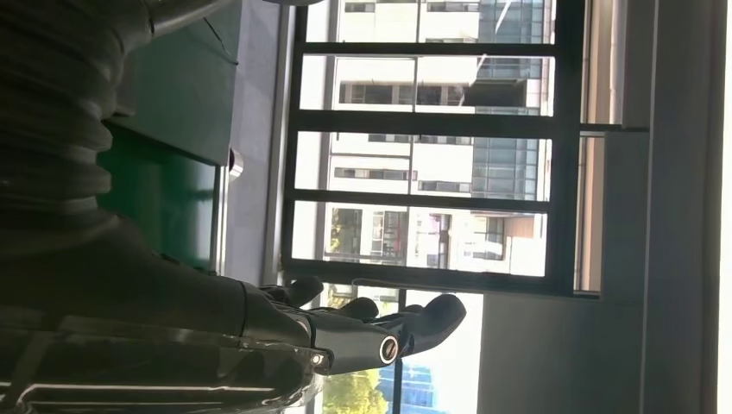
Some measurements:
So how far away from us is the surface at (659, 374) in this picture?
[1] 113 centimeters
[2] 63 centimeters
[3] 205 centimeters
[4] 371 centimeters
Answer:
[3]
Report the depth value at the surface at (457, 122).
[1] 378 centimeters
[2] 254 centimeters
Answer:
[2]
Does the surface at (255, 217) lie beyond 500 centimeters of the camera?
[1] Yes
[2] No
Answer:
[2]
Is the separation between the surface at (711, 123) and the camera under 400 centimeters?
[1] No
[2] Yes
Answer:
[2]
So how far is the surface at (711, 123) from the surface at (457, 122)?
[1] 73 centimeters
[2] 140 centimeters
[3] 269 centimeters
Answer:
[2]
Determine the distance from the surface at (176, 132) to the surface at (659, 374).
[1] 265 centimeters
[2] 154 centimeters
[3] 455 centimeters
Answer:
[1]
